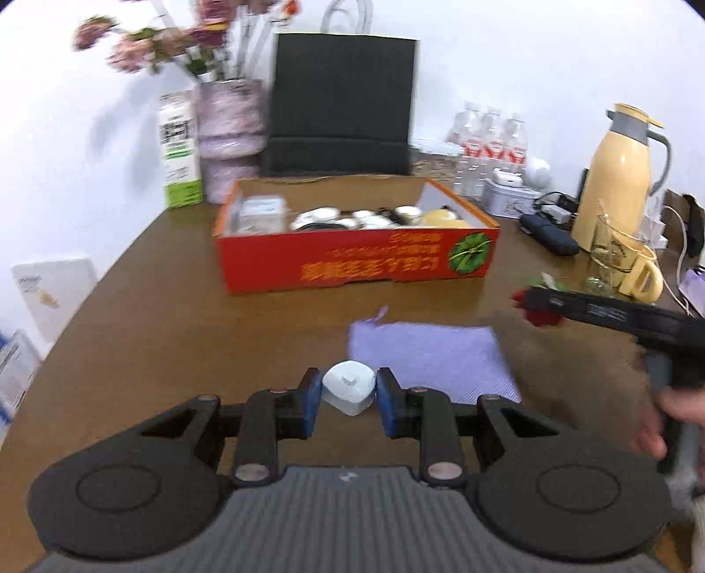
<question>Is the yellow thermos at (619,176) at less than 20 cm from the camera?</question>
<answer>No</answer>
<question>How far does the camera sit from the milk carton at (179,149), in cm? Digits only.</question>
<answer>51.1</answer>
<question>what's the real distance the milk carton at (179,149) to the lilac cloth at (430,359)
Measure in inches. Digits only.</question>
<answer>22.0</answer>
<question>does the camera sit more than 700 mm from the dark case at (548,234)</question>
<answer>No</answer>
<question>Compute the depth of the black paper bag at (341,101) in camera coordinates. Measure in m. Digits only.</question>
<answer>0.491</answer>
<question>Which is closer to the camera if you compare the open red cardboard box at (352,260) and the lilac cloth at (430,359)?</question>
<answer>lilac cloth</answer>
